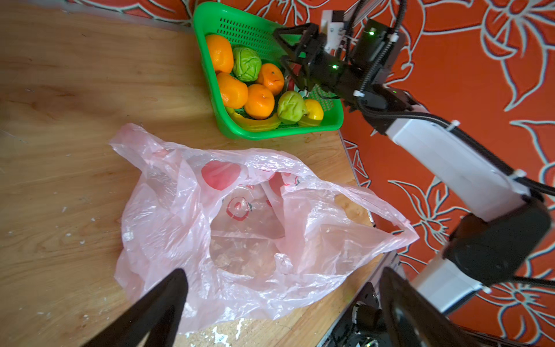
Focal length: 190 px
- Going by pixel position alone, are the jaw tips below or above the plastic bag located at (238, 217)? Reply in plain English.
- In the photo, the jaw tips are below the plastic bag located at (238, 217).
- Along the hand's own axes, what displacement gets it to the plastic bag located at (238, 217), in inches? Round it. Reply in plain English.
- In the gripper's frame, the offset from the fingertips to the plastic bag located at (238, 217) is 3 inches to the left, 6 inches down and 9 inches forward.
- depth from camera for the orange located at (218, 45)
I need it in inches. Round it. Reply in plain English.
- 16 inches, roughly.
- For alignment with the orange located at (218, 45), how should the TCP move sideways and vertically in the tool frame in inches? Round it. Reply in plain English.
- The move is 5 inches to the left and 5 inches up.
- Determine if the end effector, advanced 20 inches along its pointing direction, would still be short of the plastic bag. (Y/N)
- N
